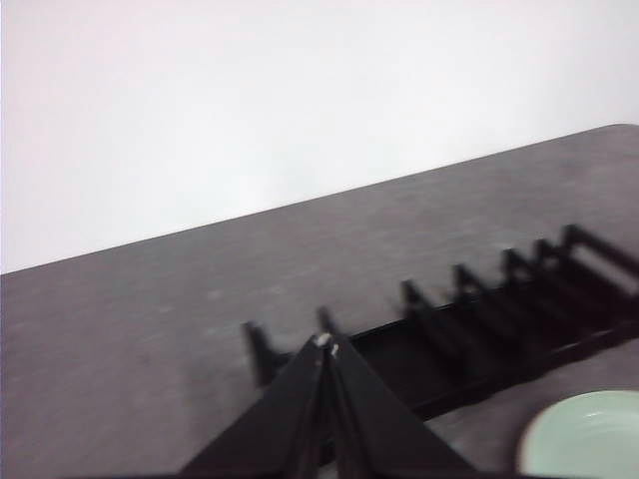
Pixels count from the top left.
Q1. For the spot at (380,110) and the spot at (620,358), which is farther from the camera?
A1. The spot at (380,110).

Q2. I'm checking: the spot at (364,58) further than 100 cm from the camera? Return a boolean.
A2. False

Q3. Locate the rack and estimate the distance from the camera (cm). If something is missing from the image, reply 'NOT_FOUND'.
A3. (480,319), 50.4 cm

